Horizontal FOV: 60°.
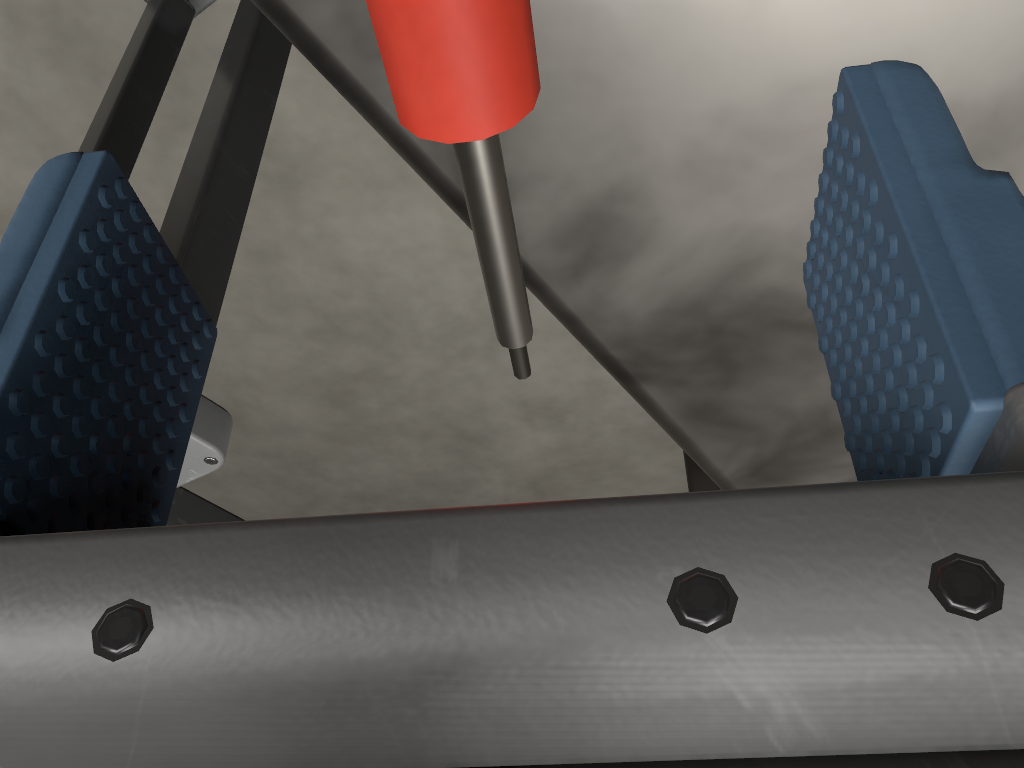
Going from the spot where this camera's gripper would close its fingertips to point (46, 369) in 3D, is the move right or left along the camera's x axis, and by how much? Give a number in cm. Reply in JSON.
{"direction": "left", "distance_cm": 4.9}

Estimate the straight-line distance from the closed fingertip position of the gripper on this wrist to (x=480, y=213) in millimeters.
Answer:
113

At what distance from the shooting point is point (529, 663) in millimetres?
62

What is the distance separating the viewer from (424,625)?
0.064 metres

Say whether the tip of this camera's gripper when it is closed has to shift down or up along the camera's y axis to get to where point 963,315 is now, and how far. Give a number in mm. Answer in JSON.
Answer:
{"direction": "down", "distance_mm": 18}

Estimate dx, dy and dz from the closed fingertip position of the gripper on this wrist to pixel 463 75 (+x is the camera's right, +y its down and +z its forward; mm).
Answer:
(-6, -43, 64)

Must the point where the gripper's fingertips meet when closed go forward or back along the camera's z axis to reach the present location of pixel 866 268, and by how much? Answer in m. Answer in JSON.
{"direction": "back", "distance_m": 0.026}

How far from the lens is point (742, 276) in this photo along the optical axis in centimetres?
29.2

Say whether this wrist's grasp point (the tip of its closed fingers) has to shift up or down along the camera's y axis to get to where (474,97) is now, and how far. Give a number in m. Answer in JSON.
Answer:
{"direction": "up", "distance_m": 0.039}

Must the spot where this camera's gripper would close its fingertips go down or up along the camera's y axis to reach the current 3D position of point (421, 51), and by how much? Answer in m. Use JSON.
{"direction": "up", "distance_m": 0.047}

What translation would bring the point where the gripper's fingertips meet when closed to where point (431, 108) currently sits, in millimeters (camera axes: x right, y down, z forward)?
(-14, -38, 72)

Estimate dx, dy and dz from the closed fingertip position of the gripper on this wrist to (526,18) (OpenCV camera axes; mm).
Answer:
(8, -57, 68)

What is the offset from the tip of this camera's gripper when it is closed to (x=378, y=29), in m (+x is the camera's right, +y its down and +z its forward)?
(-0.025, -0.053, 0.064)

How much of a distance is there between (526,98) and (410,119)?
2.7cm

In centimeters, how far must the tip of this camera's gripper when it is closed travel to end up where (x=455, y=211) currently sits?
15.1

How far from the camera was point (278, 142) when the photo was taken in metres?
1.324

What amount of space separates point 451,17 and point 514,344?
119 mm

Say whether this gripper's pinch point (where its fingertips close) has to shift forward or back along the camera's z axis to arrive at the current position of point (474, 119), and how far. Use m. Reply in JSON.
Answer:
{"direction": "forward", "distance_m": 0.073}

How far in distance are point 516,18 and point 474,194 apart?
0.053 meters

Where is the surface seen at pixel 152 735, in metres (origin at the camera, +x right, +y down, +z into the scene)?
(-0.025, 0.024, 0.062)
